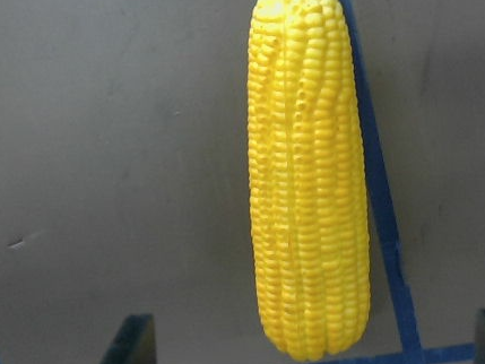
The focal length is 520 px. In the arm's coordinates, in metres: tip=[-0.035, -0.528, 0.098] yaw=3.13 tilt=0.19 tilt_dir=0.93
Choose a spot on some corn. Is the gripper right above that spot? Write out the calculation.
Corn: pixel (308, 199)
Spot straight below the gripper: (315, 245)
Gap right in the picture ≈ -0.003 m
Gap up in the picture ≈ 0.019 m
Picture right, in the arm's axes = (cos(yaw), sin(yaw)) = (cos(3.13), sin(3.13)) = (-1.000, 0.012)
Picture up, in the arm's axes = (-sin(yaw), cos(yaw)) = (-0.012, -1.000)
Move = gap right * picture right + gap up * picture up = -0.003 * (-1.000, 0.012) + 0.019 * (-0.012, -1.000) = (0.003, -0.019) m
New position = tip + move = (-0.035, -0.528) + (0.003, -0.019) = (-0.032, -0.547) m
Length of the move = sqrt(0.003^2 + (-0.019)^2) = 0.019 m
Lined up (within 0.02 m)? 0.019 < 0.02, so yes
